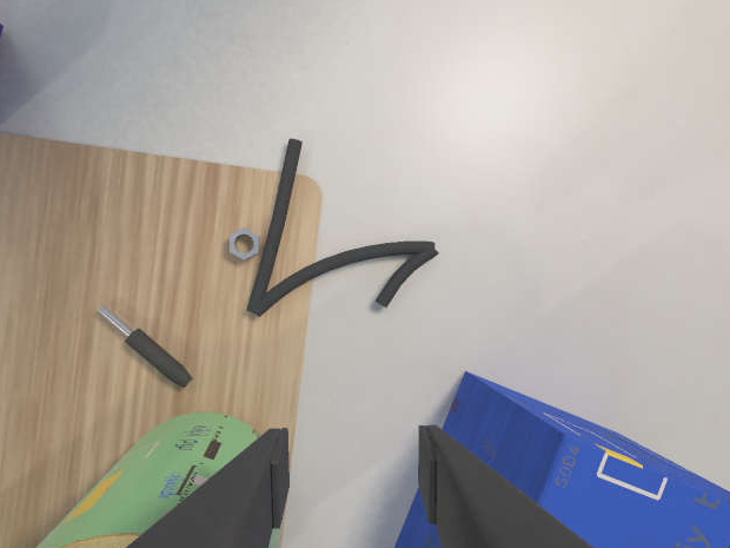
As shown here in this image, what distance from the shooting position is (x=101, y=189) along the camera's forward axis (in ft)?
0.709

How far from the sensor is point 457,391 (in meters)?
0.238

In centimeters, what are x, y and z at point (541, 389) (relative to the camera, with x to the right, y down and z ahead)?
(8.9, 5.8, 24.5)

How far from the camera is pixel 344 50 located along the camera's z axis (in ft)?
0.754

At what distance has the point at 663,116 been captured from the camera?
251 millimetres

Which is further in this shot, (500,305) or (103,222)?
(500,305)

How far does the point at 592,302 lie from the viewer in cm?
24.8

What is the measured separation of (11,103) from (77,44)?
39 mm

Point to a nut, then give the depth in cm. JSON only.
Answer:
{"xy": [237, 251], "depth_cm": 21.7}

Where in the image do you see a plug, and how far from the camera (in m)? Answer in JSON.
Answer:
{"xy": [150, 350], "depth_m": 0.212}

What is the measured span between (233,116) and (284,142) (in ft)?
0.085

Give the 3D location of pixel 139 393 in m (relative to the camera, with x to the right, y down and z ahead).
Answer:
(-0.102, 0.054, 0.219)

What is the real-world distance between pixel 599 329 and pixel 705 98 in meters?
0.135

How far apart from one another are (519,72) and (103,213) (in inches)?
8.27

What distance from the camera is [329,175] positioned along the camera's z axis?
0.230 meters

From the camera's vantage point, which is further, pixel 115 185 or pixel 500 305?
pixel 500 305

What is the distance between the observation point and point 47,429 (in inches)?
8.44

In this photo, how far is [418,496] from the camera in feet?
0.761

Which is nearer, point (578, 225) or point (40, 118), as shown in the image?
point (40, 118)
